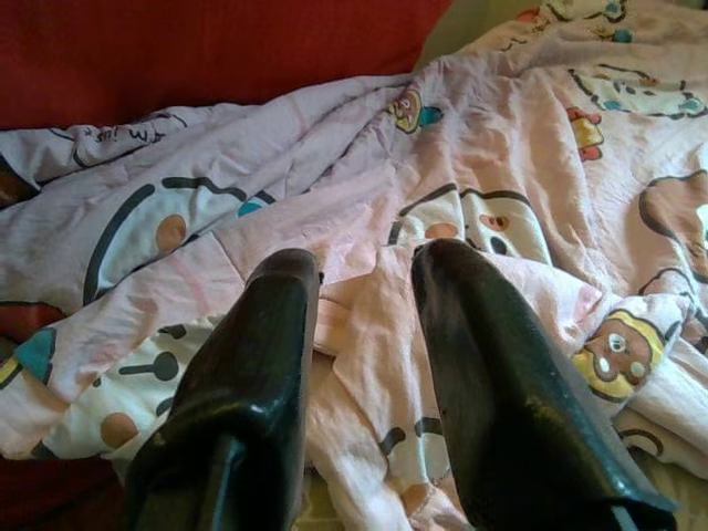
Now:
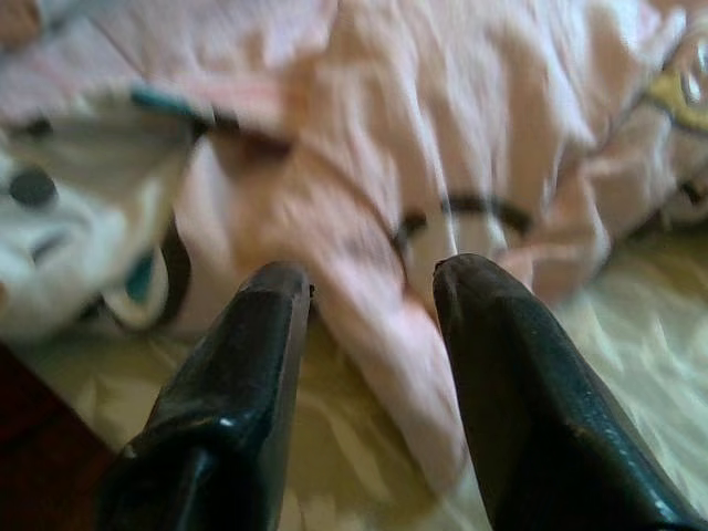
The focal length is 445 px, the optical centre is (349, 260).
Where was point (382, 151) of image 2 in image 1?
[382, 389]
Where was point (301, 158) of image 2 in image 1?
[331, 383]
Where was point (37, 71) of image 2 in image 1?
[176, 270]
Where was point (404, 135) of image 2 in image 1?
[397, 380]
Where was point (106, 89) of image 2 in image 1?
[223, 316]
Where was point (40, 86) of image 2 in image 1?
[176, 282]
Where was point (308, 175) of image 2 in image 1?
[333, 396]
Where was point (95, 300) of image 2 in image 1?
hidden
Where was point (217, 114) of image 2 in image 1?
hidden
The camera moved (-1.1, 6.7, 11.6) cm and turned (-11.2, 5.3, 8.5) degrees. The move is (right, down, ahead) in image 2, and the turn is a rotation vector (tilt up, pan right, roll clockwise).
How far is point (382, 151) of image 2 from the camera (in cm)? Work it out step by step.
Match in image 1: (382, 389)
Lens distortion: small
Corrected for the turn = (382, 389) rotated by (11.2, -5.3, -8.5) degrees = (352, 296)
Disparity in y = 296 − 151 = 145 px
Pixels from centre = 296 − 260 = 36 px
Depth = (focal length × move down − pixels from centre × move ahead) / disparity = (445 × 6.7 − 36 × 11.6) / 145 = (2981.5 − 417.6) / 145 = 2563.9 / 145 = 17.7 cm
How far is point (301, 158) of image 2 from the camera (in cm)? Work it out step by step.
Match in image 1: (331, 383)
Lens distortion: small
Corrected for the turn = (331, 383) rotated by (11.2, -5.3, -8.5) degrees = (302, 298)
Disparity in y = 298 − 158 = 140 px
Pixels from centre = 298 − 260 = 38 px
Depth = (focal length × move down − pixels from centre × move ahead) / disparity = (445 × 6.7 − 38 × 11.6) / 140 = (2981.5 − 440.8) / 140 = 2540.7 / 140 = 18.1 cm
